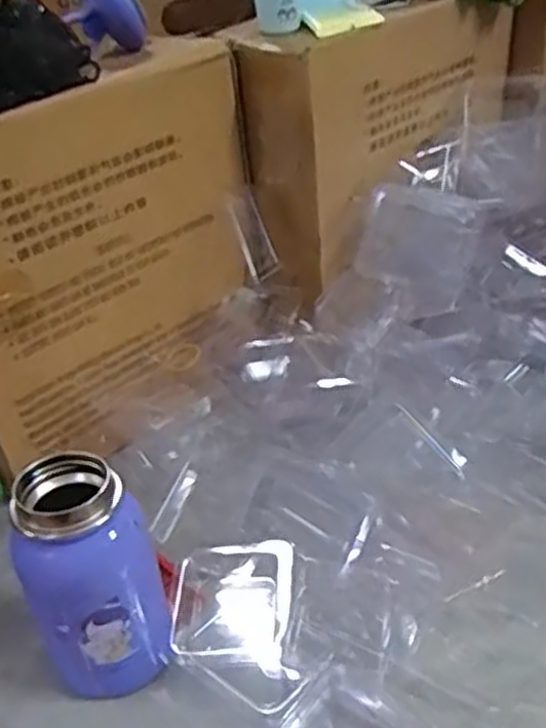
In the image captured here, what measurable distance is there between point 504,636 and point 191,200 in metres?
0.403

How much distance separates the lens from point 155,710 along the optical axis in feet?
1.449

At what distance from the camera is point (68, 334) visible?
1.974 ft

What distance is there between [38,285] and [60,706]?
11.42 inches

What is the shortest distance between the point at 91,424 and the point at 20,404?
0.070 metres

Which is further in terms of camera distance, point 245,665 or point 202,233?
point 202,233

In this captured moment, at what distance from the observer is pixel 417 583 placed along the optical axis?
499 millimetres

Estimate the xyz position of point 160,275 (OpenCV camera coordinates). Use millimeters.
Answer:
(-91, -67, 648)

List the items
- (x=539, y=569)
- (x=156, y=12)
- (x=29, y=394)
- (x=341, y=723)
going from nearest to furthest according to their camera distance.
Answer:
(x=341, y=723)
(x=539, y=569)
(x=29, y=394)
(x=156, y=12)

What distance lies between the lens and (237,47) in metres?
0.639

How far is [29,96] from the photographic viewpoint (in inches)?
21.76

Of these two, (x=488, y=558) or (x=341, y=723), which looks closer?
(x=341, y=723)

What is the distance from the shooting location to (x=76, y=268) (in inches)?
23.18

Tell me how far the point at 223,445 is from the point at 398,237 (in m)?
0.217

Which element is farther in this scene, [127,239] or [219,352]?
[219,352]

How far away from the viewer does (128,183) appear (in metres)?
0.601

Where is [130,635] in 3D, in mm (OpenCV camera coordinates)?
(-80, 153, 423)

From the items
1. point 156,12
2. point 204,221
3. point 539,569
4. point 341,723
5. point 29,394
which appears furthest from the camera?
point 156,12

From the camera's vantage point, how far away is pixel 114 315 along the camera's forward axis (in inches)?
24.73

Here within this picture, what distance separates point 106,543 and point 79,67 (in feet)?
1.124

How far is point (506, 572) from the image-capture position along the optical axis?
507 mm

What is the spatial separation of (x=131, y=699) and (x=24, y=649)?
0.095m

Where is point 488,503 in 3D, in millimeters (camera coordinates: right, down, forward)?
(157, 103, 560)
